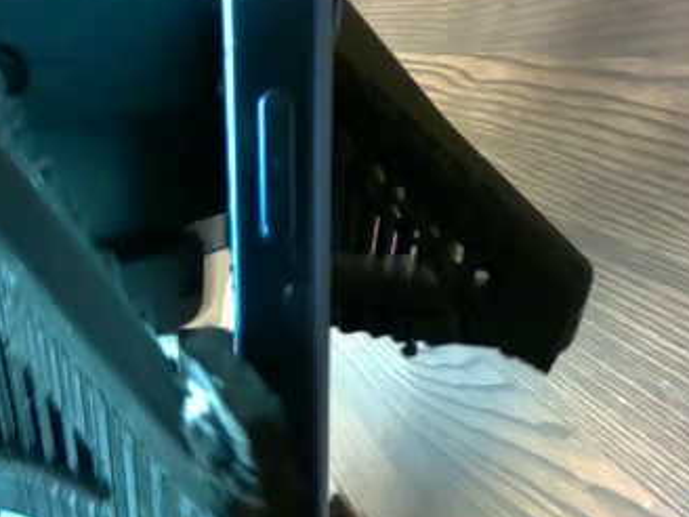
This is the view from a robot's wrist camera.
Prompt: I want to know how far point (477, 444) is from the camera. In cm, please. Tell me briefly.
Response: The camera is 39 centimetres from point (477, 444).

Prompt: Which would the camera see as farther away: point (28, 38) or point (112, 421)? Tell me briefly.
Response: That's point (28, 38).

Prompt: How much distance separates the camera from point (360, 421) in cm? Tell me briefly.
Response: It's 54 centimetres away.

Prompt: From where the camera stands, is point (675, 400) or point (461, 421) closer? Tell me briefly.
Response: point (675, 400)

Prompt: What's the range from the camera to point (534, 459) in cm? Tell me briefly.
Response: Around 34 centimetres.

